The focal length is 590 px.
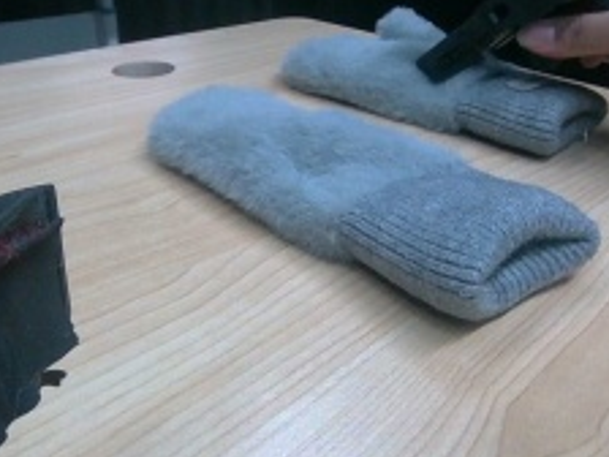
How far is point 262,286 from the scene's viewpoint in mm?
224

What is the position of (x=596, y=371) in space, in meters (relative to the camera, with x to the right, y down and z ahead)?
(0.093, 0.045, 0.190)

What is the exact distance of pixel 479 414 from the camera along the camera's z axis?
0.174 meters

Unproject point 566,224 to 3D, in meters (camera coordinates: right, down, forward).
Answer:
(0.094, -0.002, 0.213)

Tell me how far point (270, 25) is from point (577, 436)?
551 mm

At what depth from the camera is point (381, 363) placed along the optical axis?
0.627ft

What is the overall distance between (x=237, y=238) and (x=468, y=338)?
0.341ft

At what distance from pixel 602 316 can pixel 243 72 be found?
341 millimetres

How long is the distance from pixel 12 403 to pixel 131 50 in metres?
0.502

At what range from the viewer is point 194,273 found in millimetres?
231

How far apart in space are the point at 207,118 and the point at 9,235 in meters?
0.226

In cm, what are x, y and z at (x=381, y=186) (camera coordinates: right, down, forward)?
(3.2, -1.8, 24.8)

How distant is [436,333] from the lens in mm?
205

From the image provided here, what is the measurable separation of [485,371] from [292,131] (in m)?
0.146

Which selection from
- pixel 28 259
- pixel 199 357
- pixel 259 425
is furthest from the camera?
pixel 199 357

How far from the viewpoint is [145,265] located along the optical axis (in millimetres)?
234

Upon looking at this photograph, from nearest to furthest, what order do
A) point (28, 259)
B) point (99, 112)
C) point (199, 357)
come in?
point (28, 259), point (199, 357), point (99, 112)

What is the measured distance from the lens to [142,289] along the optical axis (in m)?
0.221

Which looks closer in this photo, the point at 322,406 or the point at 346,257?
the point at 322,406

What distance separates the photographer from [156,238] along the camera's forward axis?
0.826 ft

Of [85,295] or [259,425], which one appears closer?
[259,425]

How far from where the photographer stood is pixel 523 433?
0.169m

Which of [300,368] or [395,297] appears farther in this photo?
[395,297]
